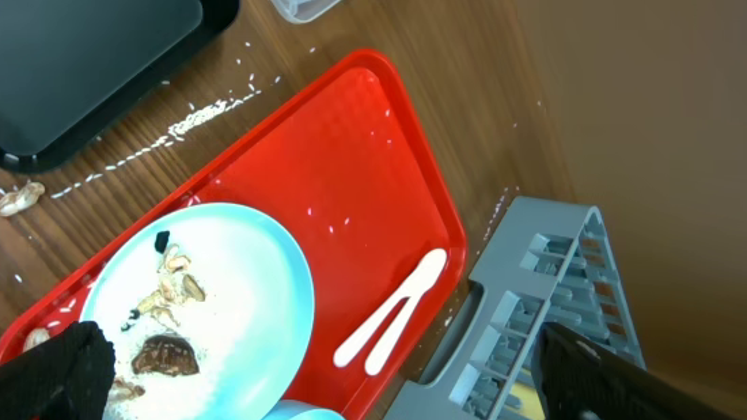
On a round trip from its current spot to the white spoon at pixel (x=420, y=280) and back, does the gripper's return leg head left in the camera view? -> yes
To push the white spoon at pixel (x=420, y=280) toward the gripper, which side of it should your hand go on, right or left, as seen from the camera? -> right
